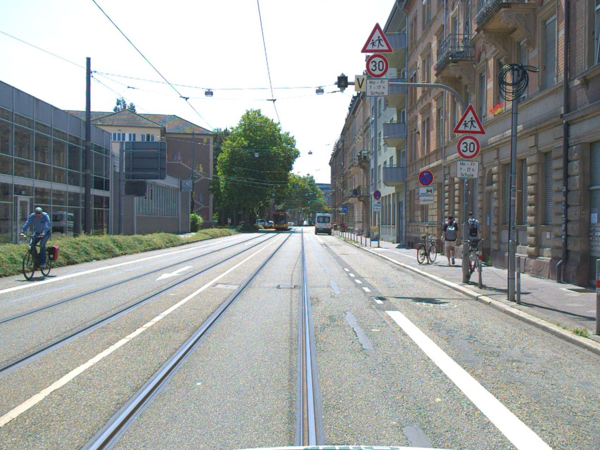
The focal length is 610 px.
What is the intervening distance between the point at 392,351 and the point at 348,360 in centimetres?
84

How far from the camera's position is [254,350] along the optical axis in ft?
23.6

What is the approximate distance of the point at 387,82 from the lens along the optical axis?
50.9ft

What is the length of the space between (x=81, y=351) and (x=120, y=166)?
3819 cm

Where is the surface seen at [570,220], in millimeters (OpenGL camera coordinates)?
(6875, 102, -15201)

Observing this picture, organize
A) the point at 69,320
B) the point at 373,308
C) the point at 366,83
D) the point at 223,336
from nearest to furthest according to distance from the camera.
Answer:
the point at 223,336, the point at 69,320, the point at 373,308, the point at 366,83

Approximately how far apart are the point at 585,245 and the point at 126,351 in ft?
38.1

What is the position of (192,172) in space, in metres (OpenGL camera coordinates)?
(-13.81, 6.44, -78.29)

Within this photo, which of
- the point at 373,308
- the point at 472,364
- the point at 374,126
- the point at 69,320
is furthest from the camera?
the point at 374,126

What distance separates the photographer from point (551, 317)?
9958mm

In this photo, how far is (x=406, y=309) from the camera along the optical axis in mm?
11209

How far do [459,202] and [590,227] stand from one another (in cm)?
1156

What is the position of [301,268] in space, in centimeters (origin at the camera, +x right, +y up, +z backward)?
(7, -142, -2072)

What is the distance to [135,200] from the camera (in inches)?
1902

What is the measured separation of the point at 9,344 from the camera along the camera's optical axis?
25.0 feet

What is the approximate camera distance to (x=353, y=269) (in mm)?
20578

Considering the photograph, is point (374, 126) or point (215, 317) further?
point (374, 126)

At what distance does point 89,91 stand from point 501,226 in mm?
26510

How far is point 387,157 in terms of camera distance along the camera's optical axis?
48262 millimetres

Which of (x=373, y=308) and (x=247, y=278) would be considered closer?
(x=373, y=308)

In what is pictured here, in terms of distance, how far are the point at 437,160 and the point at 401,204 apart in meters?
12.0

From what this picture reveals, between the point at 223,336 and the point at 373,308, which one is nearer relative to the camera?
the point at 223,336

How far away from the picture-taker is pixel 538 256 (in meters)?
17.2
